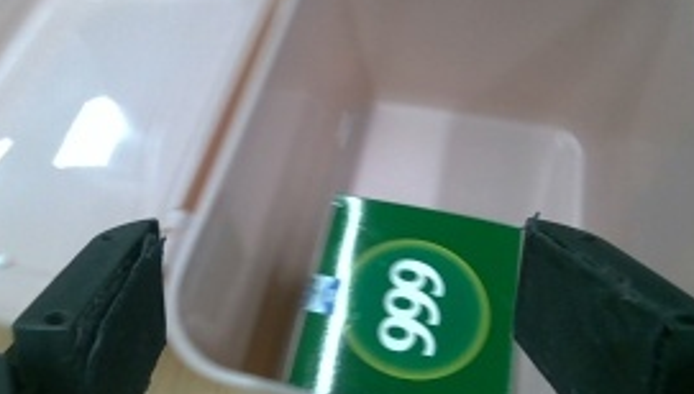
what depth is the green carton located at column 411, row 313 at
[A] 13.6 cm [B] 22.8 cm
B
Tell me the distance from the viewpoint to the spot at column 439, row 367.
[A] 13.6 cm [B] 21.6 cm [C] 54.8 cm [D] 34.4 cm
B
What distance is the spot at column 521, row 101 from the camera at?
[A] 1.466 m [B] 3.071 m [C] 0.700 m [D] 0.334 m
D
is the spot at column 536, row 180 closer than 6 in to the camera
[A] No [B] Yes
A
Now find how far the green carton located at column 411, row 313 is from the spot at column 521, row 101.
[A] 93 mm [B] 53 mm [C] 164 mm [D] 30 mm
C
